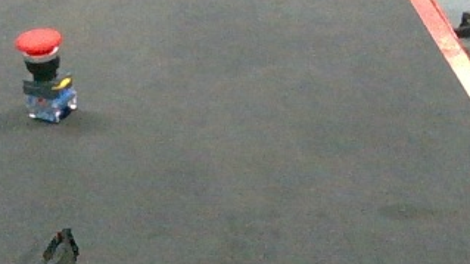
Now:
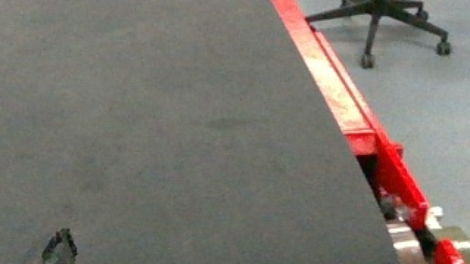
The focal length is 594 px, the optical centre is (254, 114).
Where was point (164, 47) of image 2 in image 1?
[315, 94]
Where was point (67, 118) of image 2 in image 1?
[210, 183]
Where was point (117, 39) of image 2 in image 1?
[260, 78]
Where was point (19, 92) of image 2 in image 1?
[155, 140]
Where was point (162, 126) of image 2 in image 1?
[324, 205]
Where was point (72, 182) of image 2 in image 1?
out of view
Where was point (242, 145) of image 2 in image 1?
[426, 245]
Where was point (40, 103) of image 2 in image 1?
[178, 158]
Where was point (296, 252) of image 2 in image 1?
out of view
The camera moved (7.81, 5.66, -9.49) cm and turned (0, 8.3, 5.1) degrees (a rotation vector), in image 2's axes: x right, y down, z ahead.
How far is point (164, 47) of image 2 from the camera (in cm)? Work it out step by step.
Match in image 1: (315, 94)
Lens distortion: small
Corrected for the turn = (315, 94) rotated by (0, -8.3, -5.1) degrees = (227, 93)
Shift in x = 227 - 164 = 63 px
Pixels from centre = 227 - 254 = -27 px
Depth = (focal length * move right - pixels from centre * move ahead) / shift = (594 * 7.81 - (-27) * (-9.49)) / 63 = (4639.14 - 256.23) / 63 = 4382.91 / 63 = 69.6 cm
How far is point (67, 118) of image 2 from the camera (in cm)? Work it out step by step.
Match in image 1: (210, 183)
Lens distortion: small
Corrected for the turn = (210, 183) rotated by (0, -8.3, -5.1) degrees = (129, 192)
Shift in y = 192 - 118 = 74 px
Pixels from centre = 192 - 114 = 78 px
Depth = (focal length * move down - pixels from centre * move ahead) / shift = (594 * 5.66 - 78 * (-9.49)) / 74 = (3362.04 - (-740.22)) / 74 = 4102.26 / 74 = 55.4 cm
